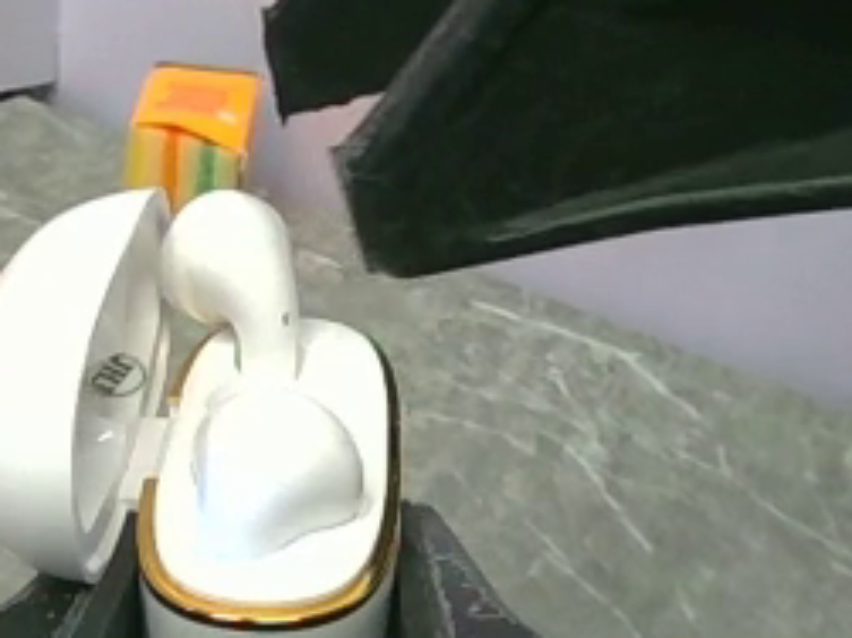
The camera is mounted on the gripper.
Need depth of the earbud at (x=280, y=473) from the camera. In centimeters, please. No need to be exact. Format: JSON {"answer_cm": 11}
